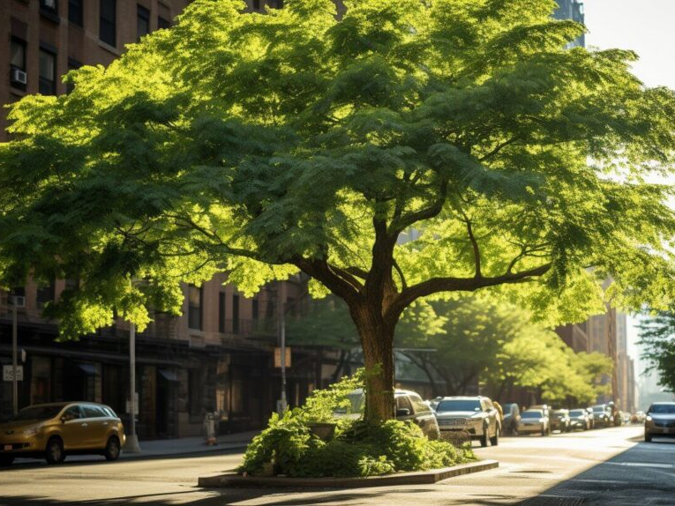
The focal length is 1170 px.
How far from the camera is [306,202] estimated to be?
19.3 metres

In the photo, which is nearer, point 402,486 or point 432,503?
point 432,503

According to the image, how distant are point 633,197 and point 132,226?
10.4 m

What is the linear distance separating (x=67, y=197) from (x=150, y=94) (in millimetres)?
4228

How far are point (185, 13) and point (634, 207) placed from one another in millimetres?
10280

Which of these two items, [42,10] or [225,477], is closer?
[225,477]

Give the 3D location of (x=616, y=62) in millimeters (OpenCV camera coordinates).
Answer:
(5625, -3856, 23504)

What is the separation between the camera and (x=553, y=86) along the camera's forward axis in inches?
848

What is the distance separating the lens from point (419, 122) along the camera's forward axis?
20.6 meters

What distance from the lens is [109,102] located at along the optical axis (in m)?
23.9

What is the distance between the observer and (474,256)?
89.2 ft

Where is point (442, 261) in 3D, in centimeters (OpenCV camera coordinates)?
(264, 21, 2946)

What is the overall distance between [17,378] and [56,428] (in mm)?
5311

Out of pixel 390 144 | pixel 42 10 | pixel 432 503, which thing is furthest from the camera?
pixel 42 10

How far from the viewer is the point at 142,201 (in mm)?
19472

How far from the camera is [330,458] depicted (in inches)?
867

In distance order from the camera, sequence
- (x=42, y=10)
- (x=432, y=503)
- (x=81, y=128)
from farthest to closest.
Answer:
(x=42, y=10) > (x=81, y=128) > (x=432, y=503)

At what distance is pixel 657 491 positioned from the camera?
19.8 meters

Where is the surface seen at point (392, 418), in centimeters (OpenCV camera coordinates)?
(120, 361, 2560)

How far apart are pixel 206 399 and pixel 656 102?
42.7 m

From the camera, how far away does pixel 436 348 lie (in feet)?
254

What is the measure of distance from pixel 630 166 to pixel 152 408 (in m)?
36.3

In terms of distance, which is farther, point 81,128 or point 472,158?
point 81,128
